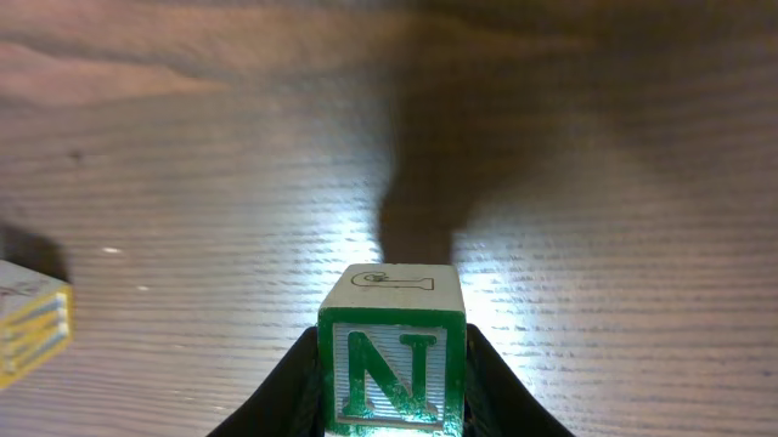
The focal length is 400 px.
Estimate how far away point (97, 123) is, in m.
0.129
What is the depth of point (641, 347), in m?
0.121
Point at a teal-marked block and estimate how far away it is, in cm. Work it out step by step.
Pixel: (393, 325)
Edges: (320, 350), (464, 350)
Size in the image = 464 − 320 = 144 px
Real size ≈ 2.8 cm
Distance = focal length × real size ÷ size in the image = 400 × 2.8 ÷ 144 = 7.8 cm
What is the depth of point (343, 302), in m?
0.079
